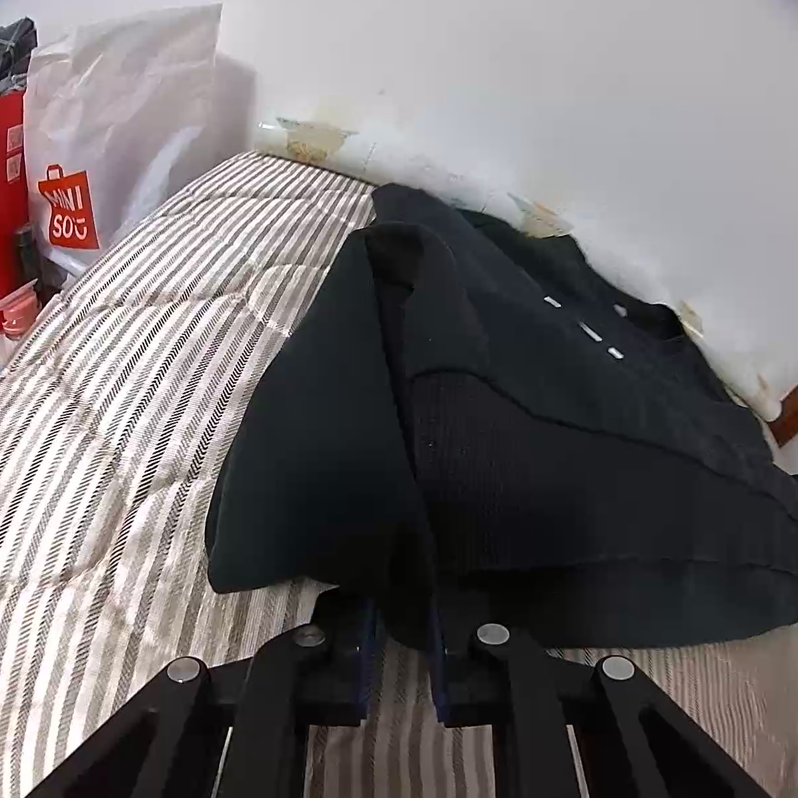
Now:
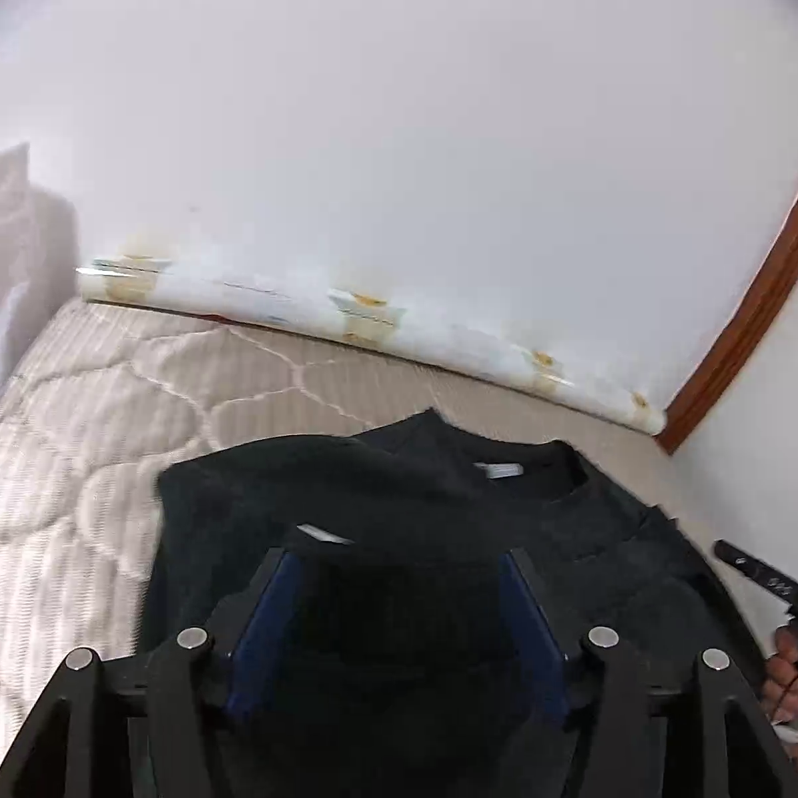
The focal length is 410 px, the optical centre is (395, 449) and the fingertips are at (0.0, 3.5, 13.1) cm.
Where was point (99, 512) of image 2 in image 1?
[274, 296]
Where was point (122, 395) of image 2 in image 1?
[305, 219]
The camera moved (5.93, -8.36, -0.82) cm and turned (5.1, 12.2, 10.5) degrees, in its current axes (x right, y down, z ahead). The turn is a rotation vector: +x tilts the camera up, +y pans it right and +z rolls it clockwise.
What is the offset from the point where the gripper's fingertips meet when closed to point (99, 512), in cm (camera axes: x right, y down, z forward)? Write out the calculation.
Same point in image 1: (274, 296)
Lens distortion: too large to triangulate
Depth: about 19.2 cm
Right of the camera: about -17.4 cm
Down from the camera: about 3.7 cm
Offset = (right, down, depth) - fingertips = (-17.4, 3.7, 19.2) - (0.0, 3.5, 13.1) = (-17.4, 0.2, 6.1) cm
Between the fingers? no
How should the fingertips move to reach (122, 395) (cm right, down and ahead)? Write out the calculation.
Same point in image 1: (305, 219)
Lens distortion: too large to triangulate
Depth: about 25.6 cm
Right of the camera: about -20.5 cm
Down from the camera: about -4.0 cm
Offset = (right, down, depth) - fingertips = (-20.5, -4.0, 25.6) - (0.0, 3.5, 13.1) = (-20.5, -7.5, 12.5) cm
Between the fingers? no
